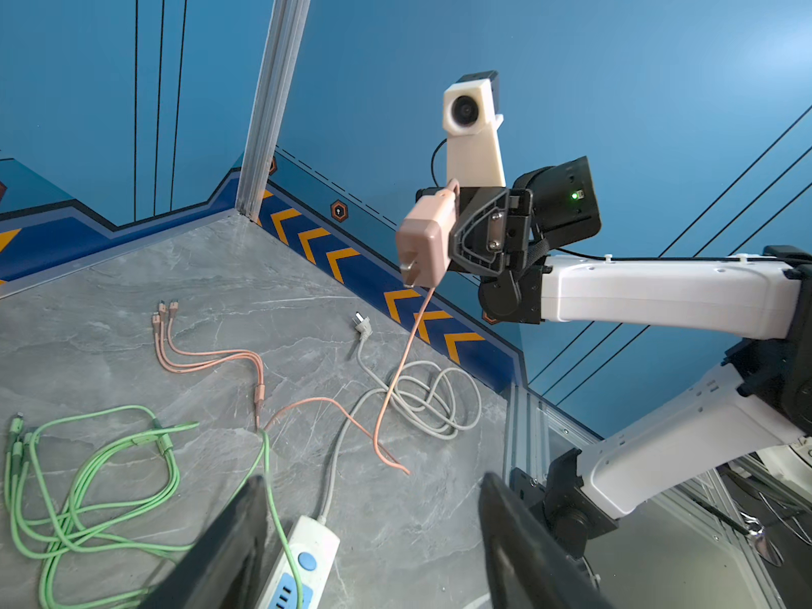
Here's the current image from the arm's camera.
Prompt: How far ahead of the fingertips, in the direction they point, is the held plug? I need it in inches. Number only.
Response: 5.3

Prompt: sideways + vertical offset from gripper axis to the held plug
I need it in inches. Number only. Positive means right and down.
Response: [1.3, -1.0]

Prompt: What's the horizontal offset of the white power strip from the tool tip in this view? I need it in inches. Number only. Use signs: + is right.
Response: -2.6

Prompt: How deep is the white power strip relative to the fingertips, in the gripper's pointing direction? I need it in inches. Number only.
Response: 5.2

